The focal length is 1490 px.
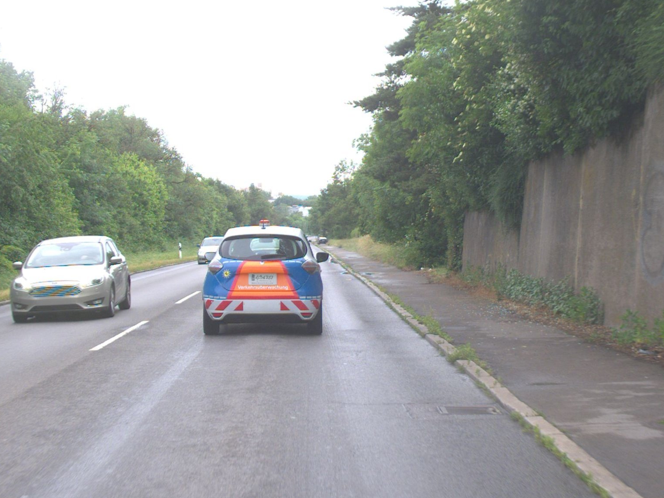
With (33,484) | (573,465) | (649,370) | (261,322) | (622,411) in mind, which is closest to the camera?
(33,484)

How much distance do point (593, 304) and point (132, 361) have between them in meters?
6.95

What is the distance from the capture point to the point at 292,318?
19989mm

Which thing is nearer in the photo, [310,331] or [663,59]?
[663,59]

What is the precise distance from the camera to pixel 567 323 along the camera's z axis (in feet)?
69.3

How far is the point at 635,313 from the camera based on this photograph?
18.4m

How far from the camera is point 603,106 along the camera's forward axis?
62.0 ft

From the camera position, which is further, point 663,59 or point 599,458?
point 663,59

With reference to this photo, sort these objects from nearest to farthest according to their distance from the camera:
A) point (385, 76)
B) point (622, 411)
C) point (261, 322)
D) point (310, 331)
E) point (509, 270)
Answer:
point (622, 411) → point (261, 322) → point (310, 331) → point (509, 270) → point (385, 76)

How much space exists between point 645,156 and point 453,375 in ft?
15.2

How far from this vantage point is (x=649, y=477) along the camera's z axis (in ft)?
28.8

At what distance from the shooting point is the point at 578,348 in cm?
1759

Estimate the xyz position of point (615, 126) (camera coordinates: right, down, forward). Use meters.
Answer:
(3.53, -1.52, 18.55)

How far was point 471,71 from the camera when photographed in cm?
2966

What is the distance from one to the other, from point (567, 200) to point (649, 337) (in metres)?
7.62

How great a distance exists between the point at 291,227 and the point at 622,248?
464 cm

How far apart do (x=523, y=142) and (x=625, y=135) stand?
270 inches

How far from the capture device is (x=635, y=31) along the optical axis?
17.0 m

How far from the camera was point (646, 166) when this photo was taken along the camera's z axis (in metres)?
18.3

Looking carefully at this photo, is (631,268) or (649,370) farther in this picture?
(631,268)

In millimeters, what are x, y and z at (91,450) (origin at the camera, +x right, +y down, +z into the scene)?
(-1648, 1367, 10159)

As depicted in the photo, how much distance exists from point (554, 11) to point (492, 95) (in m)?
9.45

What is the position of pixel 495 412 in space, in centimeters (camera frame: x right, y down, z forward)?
(137, 136, 1244)
